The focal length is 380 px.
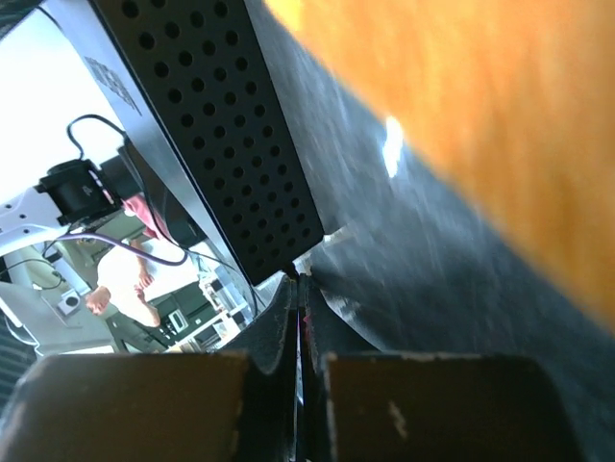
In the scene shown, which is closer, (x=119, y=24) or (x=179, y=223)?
(x=119, y=24)

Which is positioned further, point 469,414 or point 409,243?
point 409,243

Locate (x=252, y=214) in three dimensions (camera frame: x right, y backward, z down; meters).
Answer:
(-0.013, -0.088, -0.004)

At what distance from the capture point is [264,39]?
0.070 meters

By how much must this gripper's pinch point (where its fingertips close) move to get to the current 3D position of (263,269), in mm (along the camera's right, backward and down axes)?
(-9, 52, -11)

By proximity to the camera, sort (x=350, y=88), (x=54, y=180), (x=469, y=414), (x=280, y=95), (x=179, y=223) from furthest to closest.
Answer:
(x=54, y=180) > (x=179, y=223) > (x=280, y=95) > (x=350, y=88) > (x=469, y=414)

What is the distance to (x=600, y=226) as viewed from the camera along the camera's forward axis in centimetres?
3.7

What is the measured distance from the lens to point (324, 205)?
3.69 inches

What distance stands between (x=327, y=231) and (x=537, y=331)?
58 millimetres

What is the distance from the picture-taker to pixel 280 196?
0.295 feet

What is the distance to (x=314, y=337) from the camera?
0.085m

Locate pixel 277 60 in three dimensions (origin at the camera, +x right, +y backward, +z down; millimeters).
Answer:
(-5, -71, -33)

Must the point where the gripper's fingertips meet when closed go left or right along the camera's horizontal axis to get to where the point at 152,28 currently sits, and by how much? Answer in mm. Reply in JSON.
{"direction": "left", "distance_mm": 24}

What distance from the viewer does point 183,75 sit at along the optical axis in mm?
68

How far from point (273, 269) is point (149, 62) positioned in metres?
0.055

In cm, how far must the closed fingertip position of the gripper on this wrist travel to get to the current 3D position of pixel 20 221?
46.2

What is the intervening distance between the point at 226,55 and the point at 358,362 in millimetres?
61

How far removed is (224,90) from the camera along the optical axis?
0.073 meters

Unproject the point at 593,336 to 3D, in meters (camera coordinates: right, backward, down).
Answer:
(0.035, -0.045, 0.013)

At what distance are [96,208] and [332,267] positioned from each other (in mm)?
491

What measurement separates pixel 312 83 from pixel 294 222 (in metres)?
0.038

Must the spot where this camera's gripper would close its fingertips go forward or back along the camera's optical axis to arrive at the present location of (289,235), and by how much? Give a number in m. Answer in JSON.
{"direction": "back", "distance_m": 0.053}

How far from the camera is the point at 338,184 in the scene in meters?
0.080

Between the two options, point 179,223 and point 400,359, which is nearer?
point 400,359

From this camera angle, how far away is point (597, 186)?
34 mm

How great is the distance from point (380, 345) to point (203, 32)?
10.0 cm

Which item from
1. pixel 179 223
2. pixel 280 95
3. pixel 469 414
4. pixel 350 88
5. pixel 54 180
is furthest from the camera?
pixel 54 180
